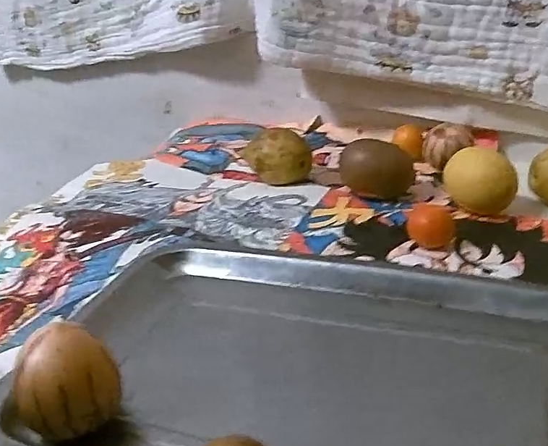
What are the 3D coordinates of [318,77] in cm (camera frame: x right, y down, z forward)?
(4.6, -15.8, 57.2)

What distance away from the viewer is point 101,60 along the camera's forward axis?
0.700 metres

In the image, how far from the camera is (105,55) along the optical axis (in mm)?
692

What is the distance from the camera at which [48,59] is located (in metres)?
0.739

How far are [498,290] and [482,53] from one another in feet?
0.953

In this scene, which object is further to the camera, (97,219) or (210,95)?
(210,95)

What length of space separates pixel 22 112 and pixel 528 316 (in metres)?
0.823

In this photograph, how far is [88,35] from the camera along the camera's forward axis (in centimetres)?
69.4

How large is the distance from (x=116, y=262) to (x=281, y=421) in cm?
19.8

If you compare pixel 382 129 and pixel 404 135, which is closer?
pixel 404 135

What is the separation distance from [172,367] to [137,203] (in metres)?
0.232

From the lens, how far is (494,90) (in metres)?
0.492

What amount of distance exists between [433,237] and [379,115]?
0.835ft

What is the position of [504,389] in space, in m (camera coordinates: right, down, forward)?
(0.112, 0.078, 0.236)

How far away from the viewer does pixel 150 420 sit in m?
0.240

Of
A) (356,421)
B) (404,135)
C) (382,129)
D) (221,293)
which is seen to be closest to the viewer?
(356,421)

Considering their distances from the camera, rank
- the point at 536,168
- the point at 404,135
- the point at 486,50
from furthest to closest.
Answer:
the point at 404,135, the point at 486,50, the point at 536,168

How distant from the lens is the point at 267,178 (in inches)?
19.00

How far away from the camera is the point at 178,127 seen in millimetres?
713

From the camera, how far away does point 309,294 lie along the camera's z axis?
32.7cm

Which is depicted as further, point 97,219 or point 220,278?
point 97,219

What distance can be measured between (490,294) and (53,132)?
73.3 centimetres

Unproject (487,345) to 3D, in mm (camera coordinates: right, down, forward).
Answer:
(114, 63, 268)
